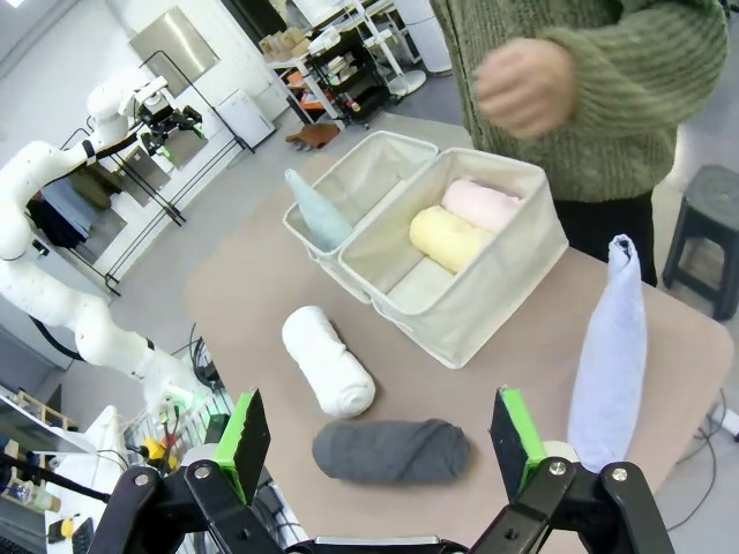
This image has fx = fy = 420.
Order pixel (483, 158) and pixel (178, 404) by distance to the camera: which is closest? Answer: pixel (483, 158)
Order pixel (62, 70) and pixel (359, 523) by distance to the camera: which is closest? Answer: pixel (359, 523)
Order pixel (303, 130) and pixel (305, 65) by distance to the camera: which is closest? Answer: pixel (305, 65)
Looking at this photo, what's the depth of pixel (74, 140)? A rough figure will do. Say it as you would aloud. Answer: three hundred twenty-six centimetres
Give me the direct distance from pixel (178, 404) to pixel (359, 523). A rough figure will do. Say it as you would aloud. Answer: seventy-two centimetres
